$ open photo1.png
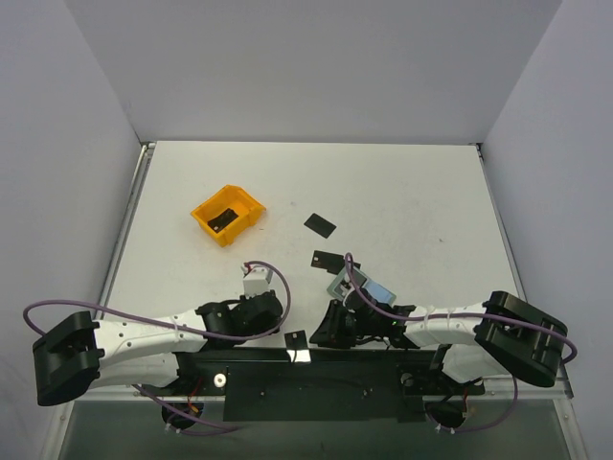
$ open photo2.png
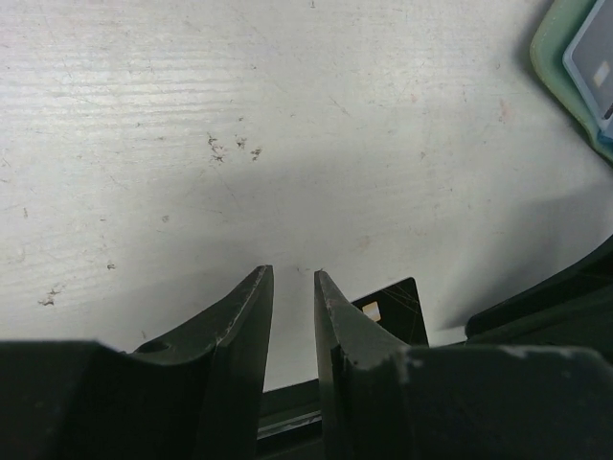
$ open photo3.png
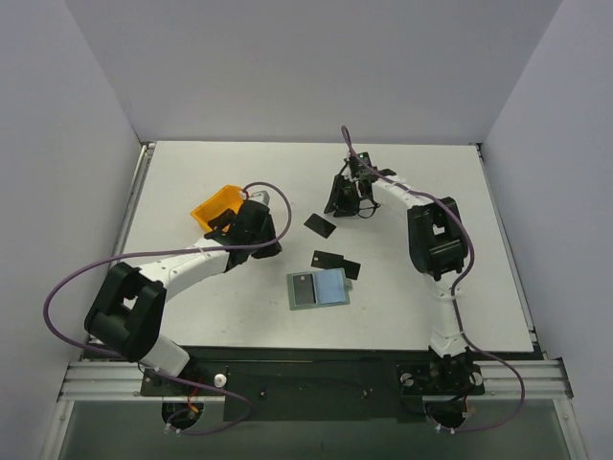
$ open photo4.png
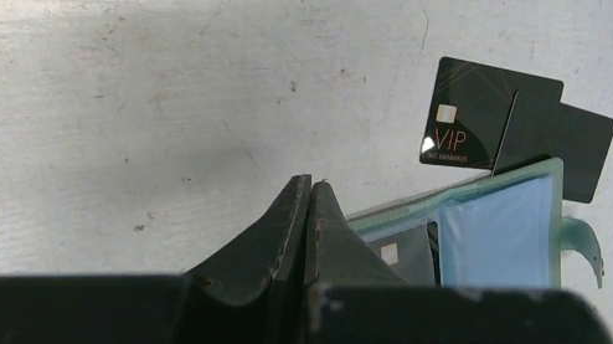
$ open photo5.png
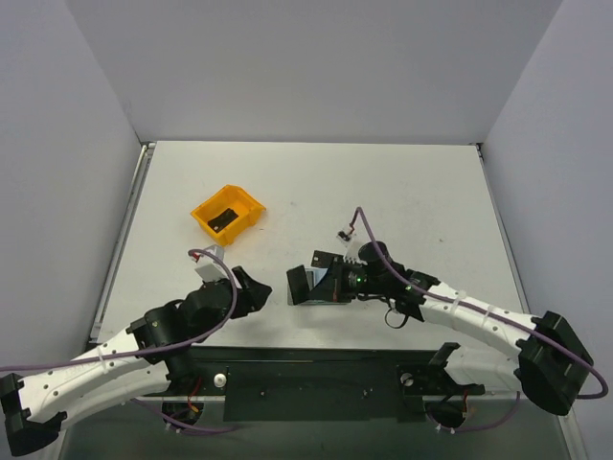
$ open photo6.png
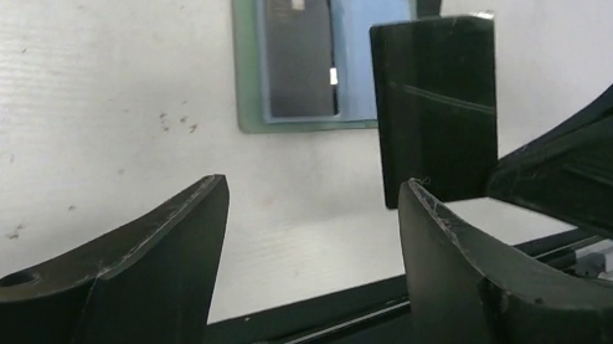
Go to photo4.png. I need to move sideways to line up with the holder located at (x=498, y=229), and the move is 9.4 centimetres right.
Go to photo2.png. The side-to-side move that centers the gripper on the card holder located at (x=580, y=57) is 13.2 centimetres right.
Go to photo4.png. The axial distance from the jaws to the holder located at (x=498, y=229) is 4.4 centimetres.
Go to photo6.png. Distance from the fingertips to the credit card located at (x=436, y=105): 8.3 centimetres.
